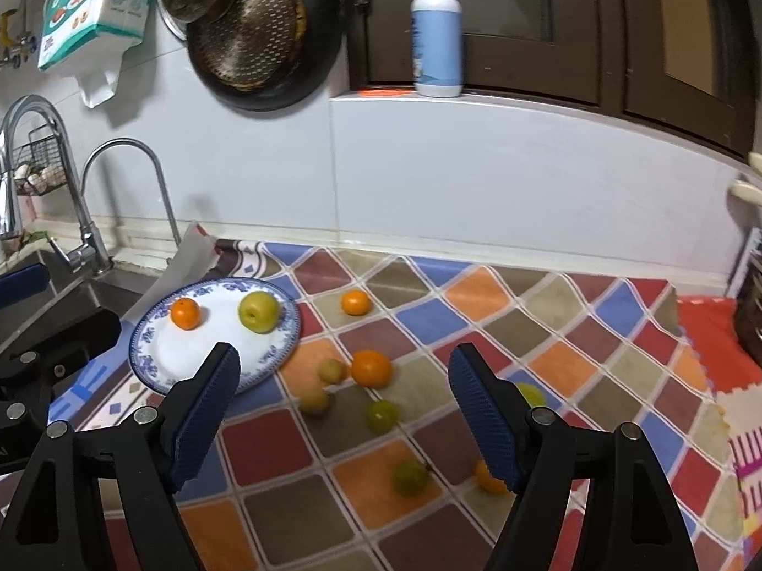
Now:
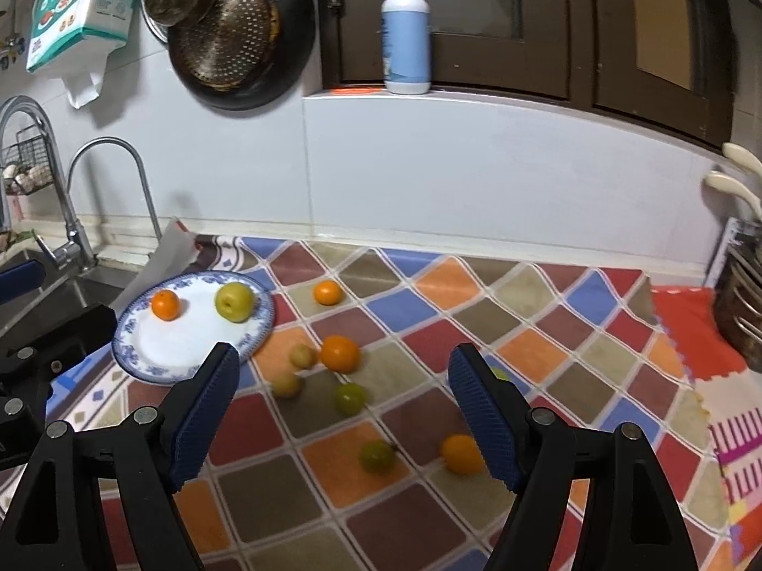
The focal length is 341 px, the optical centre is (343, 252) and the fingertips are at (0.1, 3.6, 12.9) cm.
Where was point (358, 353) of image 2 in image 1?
[390, 368]
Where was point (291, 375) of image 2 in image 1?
[319, 391]
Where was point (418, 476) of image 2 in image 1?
[451, 496]
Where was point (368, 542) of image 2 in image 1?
[400, 564]
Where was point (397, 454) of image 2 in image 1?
[430, 473]
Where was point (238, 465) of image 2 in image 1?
[266, 485]
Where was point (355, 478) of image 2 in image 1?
[388, 499]
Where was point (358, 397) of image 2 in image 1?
[390, 415]
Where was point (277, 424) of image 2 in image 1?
[305, 442]
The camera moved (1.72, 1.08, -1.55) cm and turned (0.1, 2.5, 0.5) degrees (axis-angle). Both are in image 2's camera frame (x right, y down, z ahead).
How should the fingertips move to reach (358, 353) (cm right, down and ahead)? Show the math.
Match in image 1: (390, 368)
Lens distortion: too large to triangulate
Estimated depth ≈ 32.2 cm
Right of the camera ≈ 1.4 cm
Down from the camera ≈ 9.9 cm
From the fingertips = (right, down, depth) - fingertips = (1.4, 9.9, 32.2) - (0.1, 3.6, 12.9) = (1.3, 6.3, 19.3) cm
If I closed now, would that point be between the fingertips? no
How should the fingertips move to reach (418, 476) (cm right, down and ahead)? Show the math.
Match in image 1: (451, 496)
Lens distortion: too large to triangulate
Estimated depth ≈ 22.5 cm
Right of the camera ≈ 5.9 cm
Down from the camera ≈ 17.9 cm
From the fingertips = (right, down, depth) - fingertips = (5.9, 17.9, 22.5) - (0.1, 3.6, 12.9) = (5.8, 14.3, 9.6) cm
If I closed now, would that point be between the fingertips? no
